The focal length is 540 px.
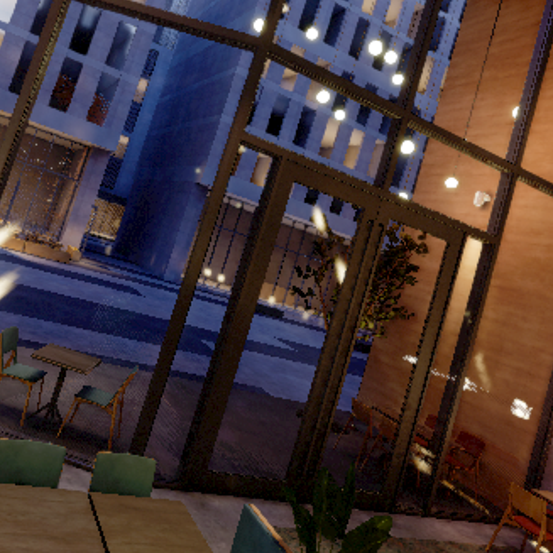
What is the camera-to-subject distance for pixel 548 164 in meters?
9.41

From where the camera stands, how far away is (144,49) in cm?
2736

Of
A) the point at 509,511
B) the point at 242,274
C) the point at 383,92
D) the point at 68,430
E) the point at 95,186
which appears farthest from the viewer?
the point at 383,92

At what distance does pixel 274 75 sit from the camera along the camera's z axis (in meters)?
31.5

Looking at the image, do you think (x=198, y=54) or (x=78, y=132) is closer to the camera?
(x=78, y=132)

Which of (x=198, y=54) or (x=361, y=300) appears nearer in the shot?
(x=361, y=300)

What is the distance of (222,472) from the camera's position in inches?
239

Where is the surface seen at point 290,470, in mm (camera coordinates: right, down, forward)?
(103, 2080, 6461)

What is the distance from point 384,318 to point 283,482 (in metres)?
4.51

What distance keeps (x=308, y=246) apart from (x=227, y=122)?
1597cm

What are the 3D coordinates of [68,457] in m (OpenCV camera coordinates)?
(-2.06, 1.72, 5.45)

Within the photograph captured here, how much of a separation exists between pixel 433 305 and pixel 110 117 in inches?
962

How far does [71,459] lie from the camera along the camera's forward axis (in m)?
5.45

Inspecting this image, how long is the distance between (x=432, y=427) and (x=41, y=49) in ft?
26.8

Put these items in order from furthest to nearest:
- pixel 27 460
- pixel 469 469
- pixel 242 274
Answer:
pixel 469 469 → pixel 242 274 → pixel 27 460

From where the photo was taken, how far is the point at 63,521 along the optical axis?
3104 millimetres

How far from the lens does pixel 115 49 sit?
102 feet

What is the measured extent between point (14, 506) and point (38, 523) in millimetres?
183

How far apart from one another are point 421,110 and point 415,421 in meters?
34.0

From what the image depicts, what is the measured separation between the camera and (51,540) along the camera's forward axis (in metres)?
2.91

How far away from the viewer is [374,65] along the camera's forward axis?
39.7 meters

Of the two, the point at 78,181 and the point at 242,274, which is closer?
the point at 242,274

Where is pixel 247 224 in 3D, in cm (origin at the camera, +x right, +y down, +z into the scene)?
(-234, -423, 4112)
